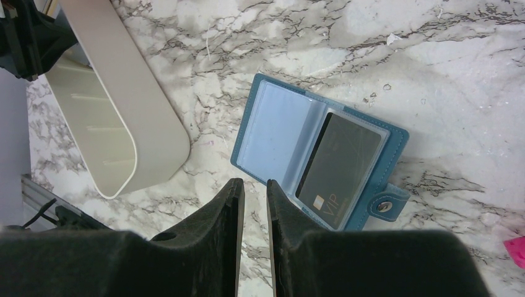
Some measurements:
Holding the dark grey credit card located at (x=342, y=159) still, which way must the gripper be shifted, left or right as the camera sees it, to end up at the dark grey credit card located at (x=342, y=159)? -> right
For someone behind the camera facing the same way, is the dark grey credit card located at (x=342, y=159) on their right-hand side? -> yes
